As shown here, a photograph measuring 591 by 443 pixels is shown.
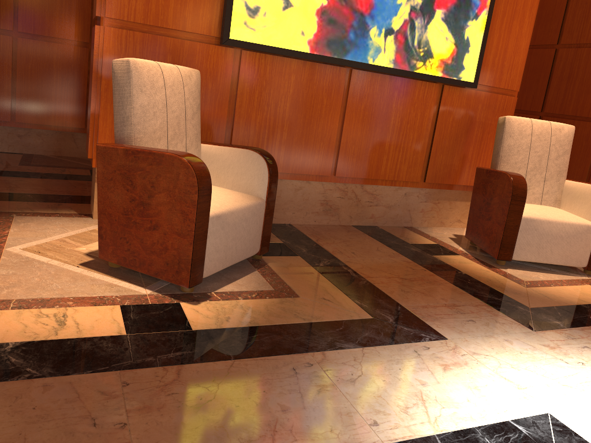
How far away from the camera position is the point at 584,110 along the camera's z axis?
18.8 feet

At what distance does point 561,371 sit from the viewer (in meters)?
2.00

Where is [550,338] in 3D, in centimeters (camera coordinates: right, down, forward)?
(115, 62, 230)

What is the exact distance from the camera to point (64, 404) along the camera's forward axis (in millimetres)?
1401

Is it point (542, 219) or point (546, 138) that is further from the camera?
point (546, 138)

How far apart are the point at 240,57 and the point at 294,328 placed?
184cm

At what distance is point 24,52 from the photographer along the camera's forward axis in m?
4.58

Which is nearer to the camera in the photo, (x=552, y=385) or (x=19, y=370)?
(x=19, y=370)

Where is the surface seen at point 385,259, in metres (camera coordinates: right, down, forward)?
(0.55, 0.36, 3.13)

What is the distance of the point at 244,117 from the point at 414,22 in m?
1.36

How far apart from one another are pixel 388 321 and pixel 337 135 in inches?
66.2

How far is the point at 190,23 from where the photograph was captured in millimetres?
3000

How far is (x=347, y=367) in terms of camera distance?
180 centimetres

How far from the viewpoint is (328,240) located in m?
3.35

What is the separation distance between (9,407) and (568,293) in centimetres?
284

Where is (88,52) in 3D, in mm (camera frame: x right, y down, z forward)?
(-1937, -1389, 4788)

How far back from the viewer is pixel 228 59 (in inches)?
124

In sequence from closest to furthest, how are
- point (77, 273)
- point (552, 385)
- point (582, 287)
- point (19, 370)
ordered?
point (19, 370) < point (552, 385) < point (77, 273) < point (582, 287)

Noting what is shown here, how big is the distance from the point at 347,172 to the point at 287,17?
1.15 m

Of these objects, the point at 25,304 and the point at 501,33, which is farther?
the point at 501,33

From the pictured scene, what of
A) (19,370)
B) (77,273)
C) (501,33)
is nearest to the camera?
(19,370)

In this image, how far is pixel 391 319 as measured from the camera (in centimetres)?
226

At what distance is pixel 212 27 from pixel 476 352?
2.28 metres
